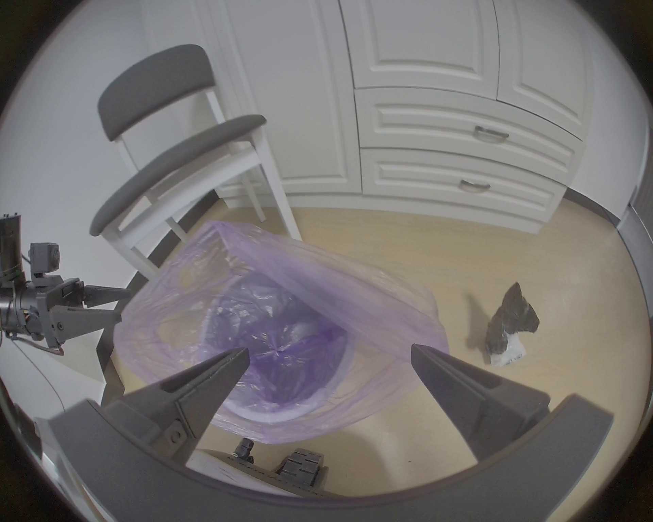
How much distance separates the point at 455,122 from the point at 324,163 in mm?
445

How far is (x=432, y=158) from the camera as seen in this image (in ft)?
1.490

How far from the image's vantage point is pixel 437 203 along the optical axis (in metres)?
0.577

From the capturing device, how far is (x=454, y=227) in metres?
0.574

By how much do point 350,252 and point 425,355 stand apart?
51.4cm

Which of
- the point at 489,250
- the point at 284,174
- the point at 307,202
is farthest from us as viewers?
the point at 307,202

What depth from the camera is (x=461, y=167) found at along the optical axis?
0.435 m

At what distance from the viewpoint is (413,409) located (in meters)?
0.284

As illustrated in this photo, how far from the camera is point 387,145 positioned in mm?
472

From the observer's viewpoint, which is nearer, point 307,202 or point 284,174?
point 284,174

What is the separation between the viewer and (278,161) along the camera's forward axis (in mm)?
628

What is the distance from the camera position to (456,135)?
0.366 m

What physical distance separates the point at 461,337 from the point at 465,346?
1.01 inches

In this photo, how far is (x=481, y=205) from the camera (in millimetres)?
497

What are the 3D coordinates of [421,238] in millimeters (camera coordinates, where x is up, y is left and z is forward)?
(81, -333, 569)

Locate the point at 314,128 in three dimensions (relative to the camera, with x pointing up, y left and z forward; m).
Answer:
(0.432, 0.038, 0.492)

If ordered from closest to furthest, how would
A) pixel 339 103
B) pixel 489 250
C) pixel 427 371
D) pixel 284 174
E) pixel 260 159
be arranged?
1. pixel 427 371
2. pixel 260 159
3. pixel 339 103
4. pixel 489 250
5. pixel 284 174

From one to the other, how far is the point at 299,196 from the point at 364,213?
0.300 m

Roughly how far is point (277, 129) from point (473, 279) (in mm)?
806

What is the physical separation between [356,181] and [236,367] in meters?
0.658

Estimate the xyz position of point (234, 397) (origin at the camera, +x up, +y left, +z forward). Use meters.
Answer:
(-0.159, 0.107, 0.159)

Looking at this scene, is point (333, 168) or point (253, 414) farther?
point (333, 168)

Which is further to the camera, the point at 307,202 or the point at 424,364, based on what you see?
the point at 307,202
